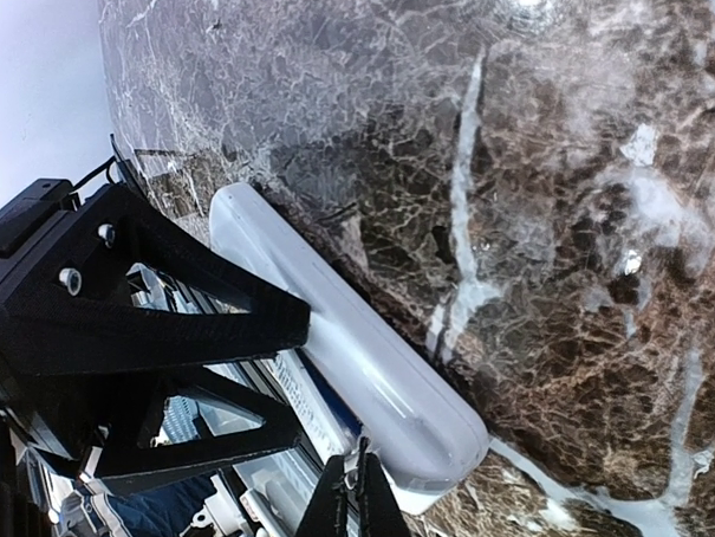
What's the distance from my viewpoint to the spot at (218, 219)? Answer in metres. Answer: 0.152 m
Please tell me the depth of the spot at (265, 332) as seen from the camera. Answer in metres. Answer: 0.098 m
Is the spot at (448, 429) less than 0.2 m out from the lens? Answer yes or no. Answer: yes
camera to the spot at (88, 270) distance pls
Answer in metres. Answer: 0.095 m
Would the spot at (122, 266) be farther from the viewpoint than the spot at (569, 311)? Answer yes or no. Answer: yes
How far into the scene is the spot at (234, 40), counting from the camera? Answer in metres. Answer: 0.126 m
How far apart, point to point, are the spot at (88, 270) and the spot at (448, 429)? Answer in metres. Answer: 0.103 m
